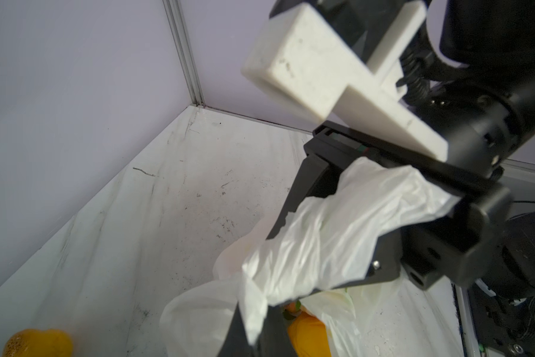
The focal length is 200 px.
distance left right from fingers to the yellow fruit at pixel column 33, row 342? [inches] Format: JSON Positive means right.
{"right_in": -10.6}
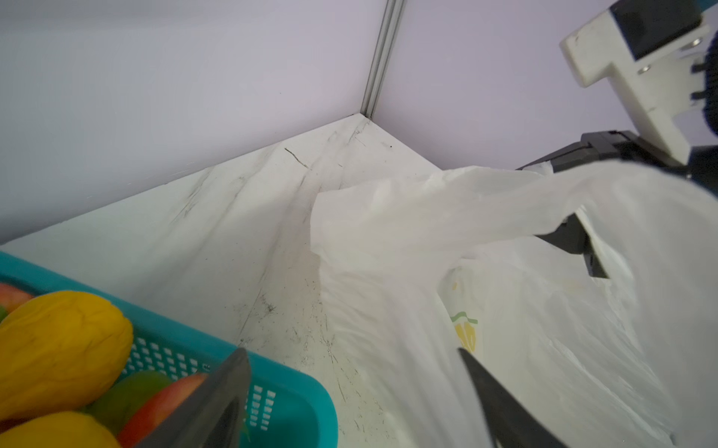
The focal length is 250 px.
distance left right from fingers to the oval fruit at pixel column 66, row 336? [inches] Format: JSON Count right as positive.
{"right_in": -6.4}
